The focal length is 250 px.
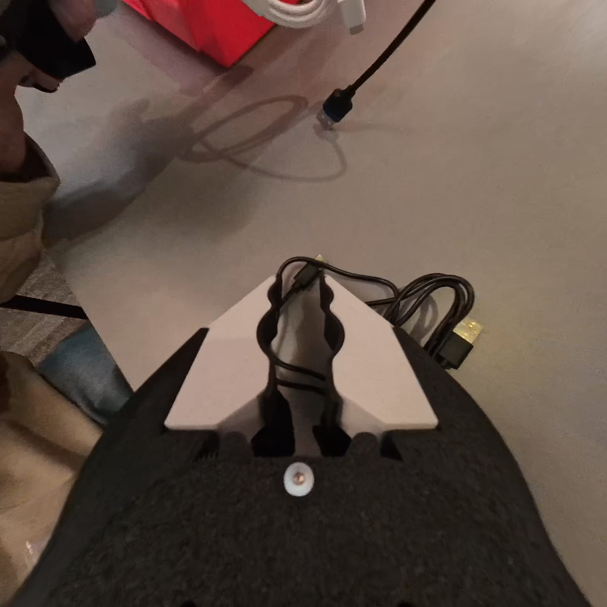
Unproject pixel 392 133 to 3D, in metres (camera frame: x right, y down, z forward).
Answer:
(0.062, -0.118, 0.176)

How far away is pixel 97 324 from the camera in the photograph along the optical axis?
0.181 m

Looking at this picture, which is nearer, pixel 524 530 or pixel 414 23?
pixel 524 530

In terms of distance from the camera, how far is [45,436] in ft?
0.724

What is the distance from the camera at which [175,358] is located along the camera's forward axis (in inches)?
3.20

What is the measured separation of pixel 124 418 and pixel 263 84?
0.811ft

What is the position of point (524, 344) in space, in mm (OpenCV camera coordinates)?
(119, 22, 137)

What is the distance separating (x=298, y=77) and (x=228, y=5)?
6.2 cm

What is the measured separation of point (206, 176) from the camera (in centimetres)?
19.4

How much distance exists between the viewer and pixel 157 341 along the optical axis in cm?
17.1

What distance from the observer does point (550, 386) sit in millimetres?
131

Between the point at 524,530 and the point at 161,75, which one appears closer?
the point at 524,530

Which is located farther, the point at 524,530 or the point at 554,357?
the point at 554,357

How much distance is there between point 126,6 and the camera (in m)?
0.251

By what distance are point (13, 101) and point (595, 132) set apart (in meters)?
0.333

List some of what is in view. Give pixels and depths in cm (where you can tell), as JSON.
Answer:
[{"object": "thin black cable", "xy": [303, 277]}, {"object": "yellow-tipped plug", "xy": [463, 341], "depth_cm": 13.8}]

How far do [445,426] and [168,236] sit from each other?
0.200 m

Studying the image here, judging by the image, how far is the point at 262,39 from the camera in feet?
0.700
